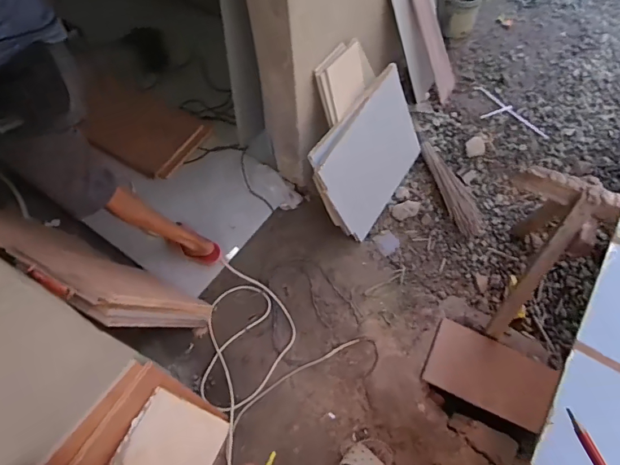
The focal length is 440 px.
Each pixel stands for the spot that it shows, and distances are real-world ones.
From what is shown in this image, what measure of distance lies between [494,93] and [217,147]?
3.787ft

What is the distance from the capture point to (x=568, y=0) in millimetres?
2082

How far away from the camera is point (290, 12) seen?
3.483 ft

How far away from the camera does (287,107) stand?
1.34 m

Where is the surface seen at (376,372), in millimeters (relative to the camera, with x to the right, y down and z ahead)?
(212, 442, 1386)

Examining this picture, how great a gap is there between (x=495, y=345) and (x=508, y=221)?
48.9 cm

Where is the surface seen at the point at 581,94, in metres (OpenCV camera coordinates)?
(1.054, -0.535, 1.699)

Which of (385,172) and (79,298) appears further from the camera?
(385,172)

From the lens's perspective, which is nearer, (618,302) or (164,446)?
(618,302)

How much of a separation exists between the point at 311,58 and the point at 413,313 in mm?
862

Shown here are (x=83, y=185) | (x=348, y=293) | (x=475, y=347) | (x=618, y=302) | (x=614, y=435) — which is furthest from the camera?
(x=348, y=293)

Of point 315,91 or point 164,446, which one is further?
point 315,91

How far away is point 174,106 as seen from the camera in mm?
1905

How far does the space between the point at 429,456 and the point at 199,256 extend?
3.086 ft

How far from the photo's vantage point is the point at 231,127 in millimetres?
1791

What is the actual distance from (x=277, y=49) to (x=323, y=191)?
446 millimetres

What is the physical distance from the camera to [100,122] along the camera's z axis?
177.7cm

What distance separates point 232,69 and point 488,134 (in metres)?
1.01

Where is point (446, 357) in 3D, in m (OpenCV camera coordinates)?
(0.427, 0.390, 1.365)

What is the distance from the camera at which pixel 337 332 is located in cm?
145.5

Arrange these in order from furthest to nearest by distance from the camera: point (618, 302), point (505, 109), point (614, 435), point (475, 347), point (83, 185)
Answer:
point (505, 109) > point (475, 347) > point (83, 185) > point (614, 435) > point (618, 302)

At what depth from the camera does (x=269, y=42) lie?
3.763 feet

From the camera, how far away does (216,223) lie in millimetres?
1605
